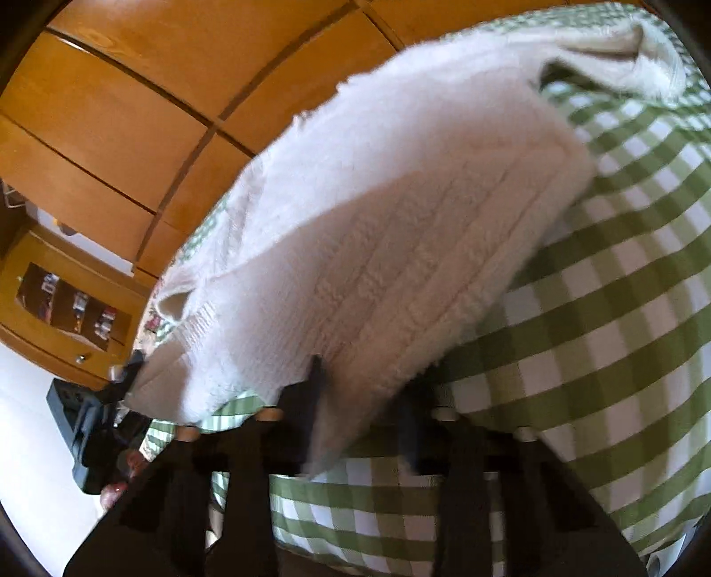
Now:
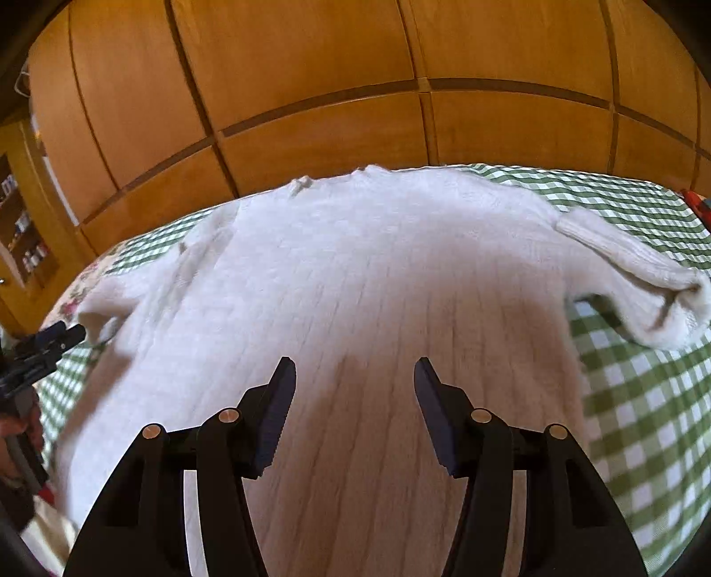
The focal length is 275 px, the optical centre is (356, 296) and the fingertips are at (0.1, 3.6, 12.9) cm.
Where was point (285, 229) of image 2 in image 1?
[305, 150]
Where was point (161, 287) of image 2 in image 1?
[221, 239]
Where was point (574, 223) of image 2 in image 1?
[520, 35]
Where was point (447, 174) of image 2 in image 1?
[411, 52]
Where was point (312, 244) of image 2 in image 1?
[328, 146]
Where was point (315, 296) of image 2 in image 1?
[347, 172]
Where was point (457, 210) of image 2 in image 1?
[427, 70]
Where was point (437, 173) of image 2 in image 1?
[403, 55]
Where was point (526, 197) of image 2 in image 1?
[477, 38]
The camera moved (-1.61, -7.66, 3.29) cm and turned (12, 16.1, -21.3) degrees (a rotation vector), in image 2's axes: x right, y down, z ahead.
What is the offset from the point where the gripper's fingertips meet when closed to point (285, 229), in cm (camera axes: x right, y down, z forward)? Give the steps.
Match in image 1: (305, 150)
Lens distortion: too large to triangulate
Estimated depth ≈ 29.8 cm
Right of the camera ≈ -8.0 cm
Down from the camera ≈ -7.5 cm
From the fingertips = (right, down, depth) − fingertips = (-8.0, -7.5, 29.8) − (0.1, 3.6, 12.9) = (-8.1, -11.1, 16.9) cm
If I closed now, would that point be between the fingertips? no
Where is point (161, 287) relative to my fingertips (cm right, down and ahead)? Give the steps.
Match in image 1: (221, 239)
Lens distortion: too large to triangulate
Estimated depth ≈ 26.3 cm
Right of the camera ≈ -22.8 cm
Down from the camera ≈ -1.0 cm
From the fingertips = (right, down, depth) − fingertips = (-22.8, -1.0, 26.3) − (0.1, 3.6, 12.9) = (-22.9, -4.6, 13.4) cm
If I closed now, would that point be between the fingertips? no
